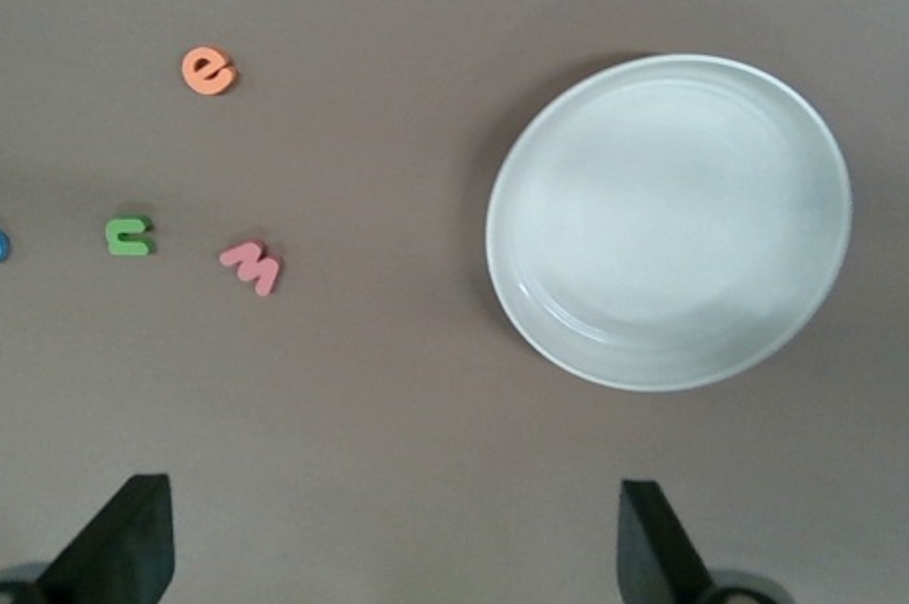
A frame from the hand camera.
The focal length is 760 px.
Input: How big is the sideways gap from the hand to the plate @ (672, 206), and which way? A rough figure will do.
Output: right: 139mm
Input: How far forward of the tool tip is the plate, along the tool axis? A rough figure will do.
Output: approx. 276mm
